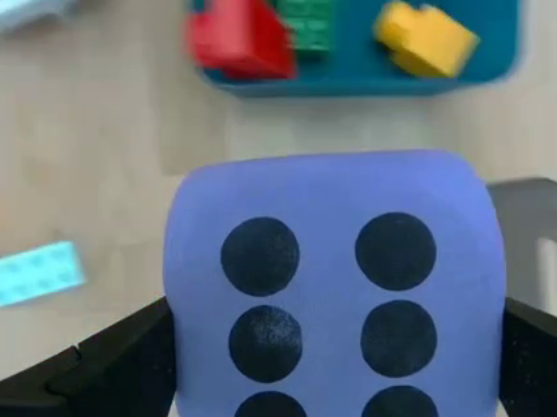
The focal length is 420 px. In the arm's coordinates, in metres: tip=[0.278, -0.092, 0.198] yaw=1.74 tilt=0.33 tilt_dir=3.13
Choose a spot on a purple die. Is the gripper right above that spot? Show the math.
Purple die: pixel (334, 266)
Spot straight below the gripper: (329, 308)
Offset right in the image: about -0.003 m
Offset up in the image: about 0.014 m
Image right, in the arm's axes = (cos(yaw), sin(yaw)) = (cos(1.74), sin(1.74)) = (-0.168, 0.986)
Image up, in the arm's axes = (-sin(yaw), cos(yaw)) = (-0.986, -0.168)
Move = offset right * image right + offset up * image up = -0.003 * (-0.168, 0.986) + 0.014 * (-0.986, -0.168) = (-0.013, -0.005) m
Target = tip + move = (0.278, -0.092) + (-0.013, -0.005) = (0.265, -0.097) m
Length of the move = sqrt((-0.013)^2 + (-0.005)^2) = 0.014 m
Lined up (within 0.02 m)? 0.014 < 0.02, so yes
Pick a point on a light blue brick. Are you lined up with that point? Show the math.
Light blue brick: pixel (30, 274)
Spot straight below the gripper: (329, 308)
Offset right in the image: about -0.175 m
Offset up in the image: about -0.014 m (as if seen from straight overhead; perspective puts the point's pixel above the landing spot)
Image right, in the arm's axes = (cos(yaw), sin(yaw)) = (cos(1.74), sin(1.74)) = (-0.168, 0.986)
Image up, in the arm's axes = (-sin(yaw), cos(yaw)) = (-0.986, -0.168)
Move = offset right * image right + offset up * image up = -0.175 * (-0.168, 0.986) + (-0.014) * (-0.986, -0.168) = (0.043, -0.170) m
Target = tip + move = (0.278, -0.092) + (0.043, -0.170) = (0.321, -0.262) m
Length of the move = sqrt(0.043^2 + (-0.170)^2) = 0.175 m
Lined up (within 0.02 m)? 0.175 >= 0.02, so no
